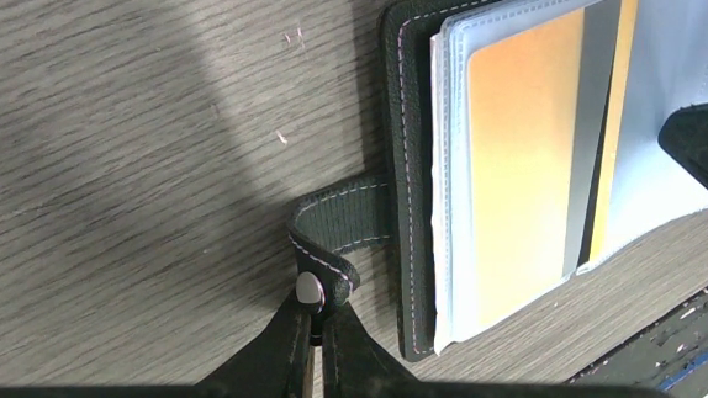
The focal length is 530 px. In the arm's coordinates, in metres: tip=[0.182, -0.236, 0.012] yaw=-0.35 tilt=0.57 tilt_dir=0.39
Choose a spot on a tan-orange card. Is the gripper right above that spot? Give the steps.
Tan-orange card: at (522, 173)
Spot straight below the gripper: (307, 296)
Gap right in the image ≈ 0.056 m
Gap up in the image ≈ 0.034 m
Image right, in the arm's axes = (cos(yaw), sin(yaw)) = (cos(-0.35), sin(-0.35)) = (0.939, -0.343)
Image up, in the arm's axes = (-sin(yaw), cos(yaw)) = (0.343, 0.939)
Move = gap right × image right + gap up × image up = 0.056 × (0.939, -0.343) + 0.034 × (0.343, 0.939) = (0.064, 0.013) m
Goal = tip + move = (0.182, -0.236) + (0.064, 0.013) = (0.246, -0.223) m
Length of the move = √(0.064² + 0.013²) = 0.065 m
Lined up (within 0.02 m)? 0.065 ≥ 0.02, so no
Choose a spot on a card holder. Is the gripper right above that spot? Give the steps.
Card holder: at (402, 160)
Spot straight below the gripper: (307, 296)
Gap right in the image ≈ 0.020 m
Gap up in the image ≈ 0.042 m
Image right, in the arm's axes = (cos(yaw), sin(yaw)) = (cos(-0.35), sin(-0.35)) = (0.939, -0.343)
Image up, in the arm's axes = (-sin(yaw), cos(yaw)) = (0.343, 0.939)
Move = gap right × image right + gap up × image up = 0.020 × (0.939, -0.343) + 0.042 × (0.343, 0.939) = (0.033, 0.033) m
Goal = tip + move = (0.182, -0.236) + (0.033, 0.033) = (0.215, -0.203) m
Length of the move = √(0.033² + 0.033²) = 0.047 m
Lined up (within 0.02 m)? 0.047 ≥ 0.02, so no
